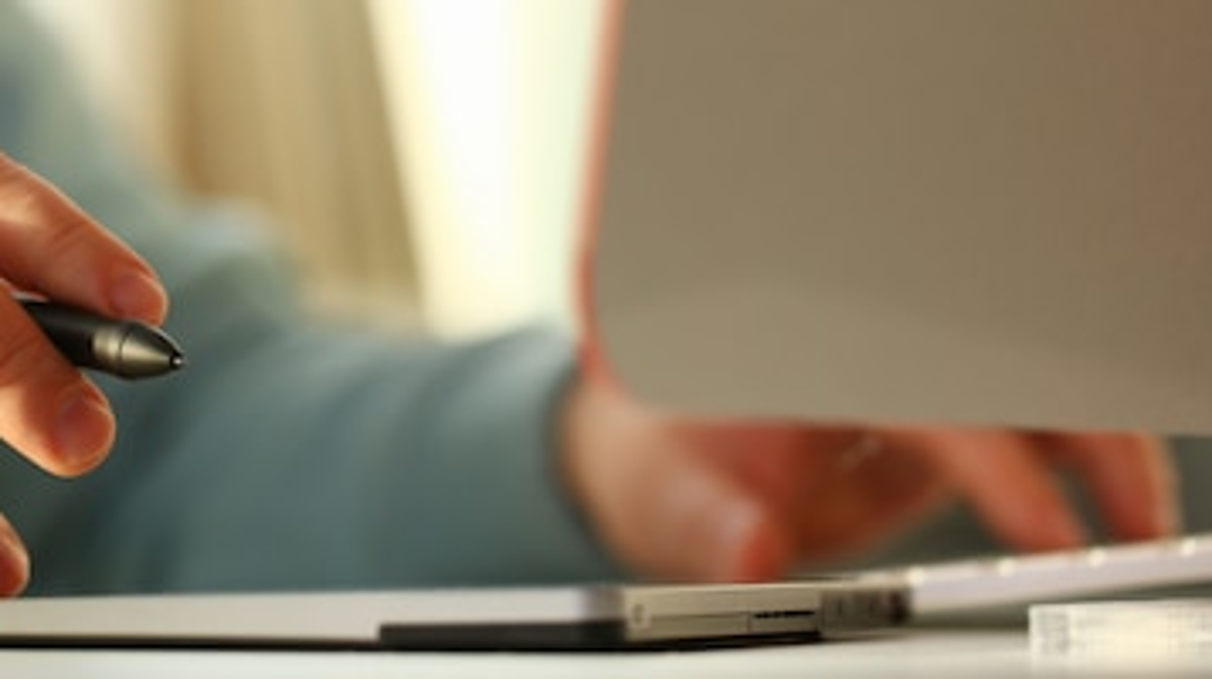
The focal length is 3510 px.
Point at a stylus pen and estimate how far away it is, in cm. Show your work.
Pixel: (106, 341)
Edge pixels: (22, 303), (181, 368)
Span in the image = sqrt((181 - 22)^2 + (368 - 303)^2) = 172 px
Real span: about 3.6 cm
Depth = focal length * real span / span in the image = 3510 * 3.6 / 172 = 73.5 cm
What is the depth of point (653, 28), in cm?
88.2
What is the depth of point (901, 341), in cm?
87.2
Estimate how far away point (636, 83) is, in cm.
88.6
